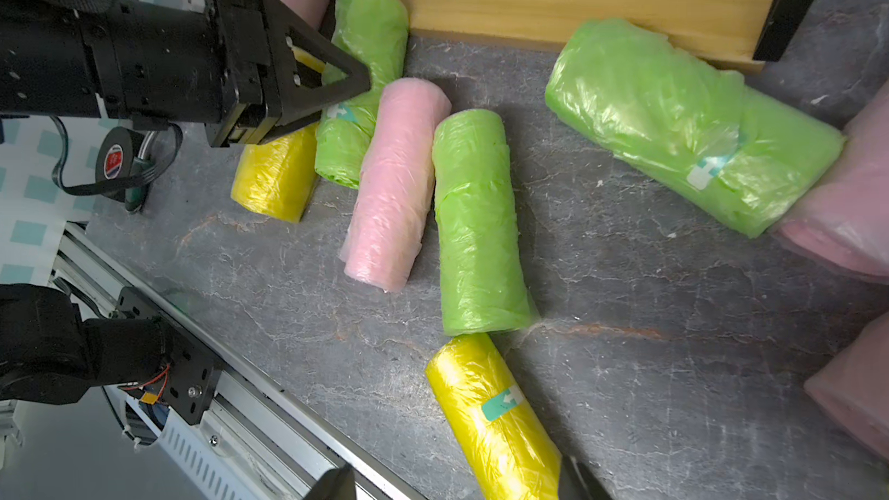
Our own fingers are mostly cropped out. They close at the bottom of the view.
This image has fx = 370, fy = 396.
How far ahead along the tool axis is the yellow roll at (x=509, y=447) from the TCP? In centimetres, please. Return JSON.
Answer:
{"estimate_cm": 8.5}
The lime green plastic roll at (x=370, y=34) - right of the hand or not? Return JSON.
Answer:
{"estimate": false}
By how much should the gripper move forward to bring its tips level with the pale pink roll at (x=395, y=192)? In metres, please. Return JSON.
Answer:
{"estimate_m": 0.202}
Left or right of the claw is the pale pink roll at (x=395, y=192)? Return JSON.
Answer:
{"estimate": "left"}
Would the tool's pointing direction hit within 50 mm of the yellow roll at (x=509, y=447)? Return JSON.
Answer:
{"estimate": false}
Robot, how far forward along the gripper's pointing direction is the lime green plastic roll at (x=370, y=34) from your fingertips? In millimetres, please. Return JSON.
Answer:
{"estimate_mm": 269}
